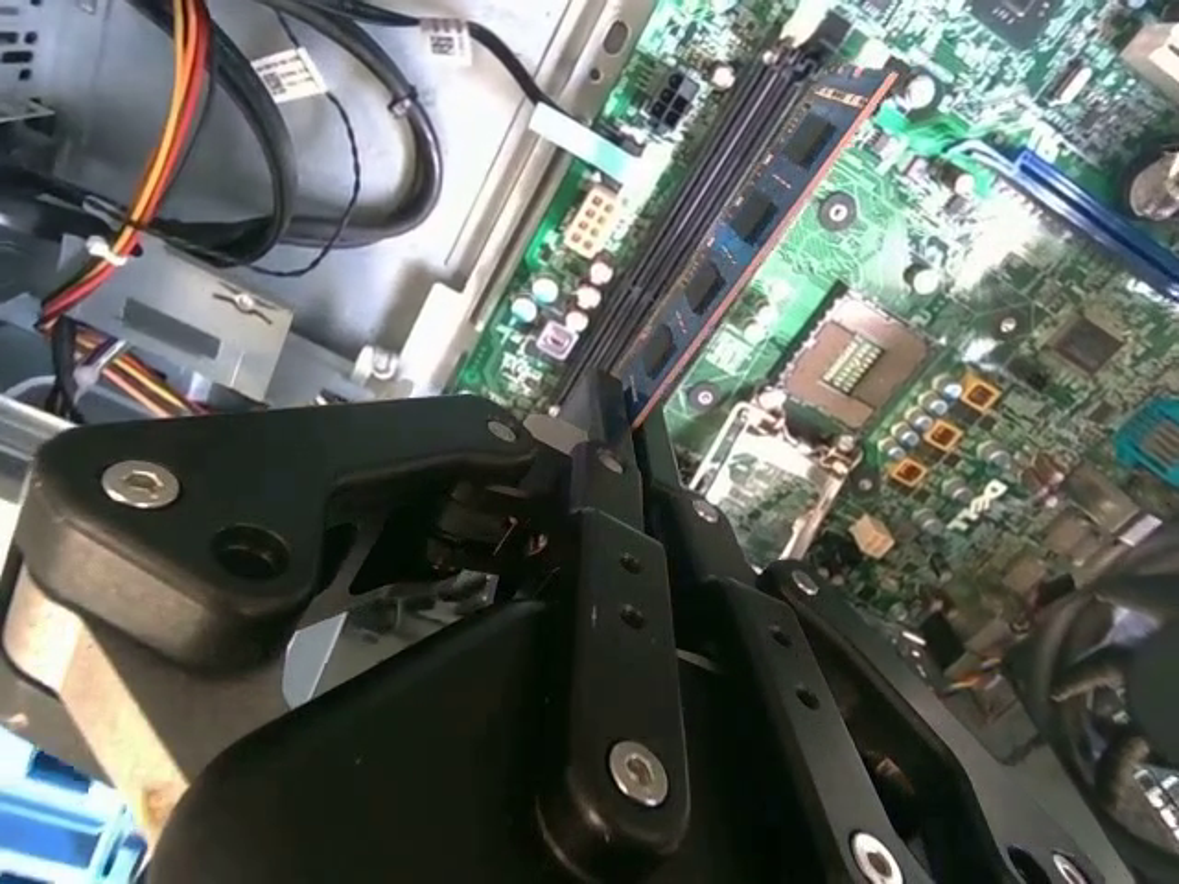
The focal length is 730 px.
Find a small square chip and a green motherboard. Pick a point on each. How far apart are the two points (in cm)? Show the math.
Small square chip: pixel (1082, 345), depth: about 25.0 cm
Green motherboard: pixel (903, 409), depth: about 26.5 cm
Offset in the image plane: about 6.0 cm
Depth offset = 26.5 - 25.0 = 1.5 cm
Total distance = sqrt(offset in the image plane^2 + depth offset^2) = sqrt(6.0^2 + 1.5^2) = 6.2 cm
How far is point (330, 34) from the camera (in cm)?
19.8
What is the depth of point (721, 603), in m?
0.10
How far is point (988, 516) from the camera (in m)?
0.29
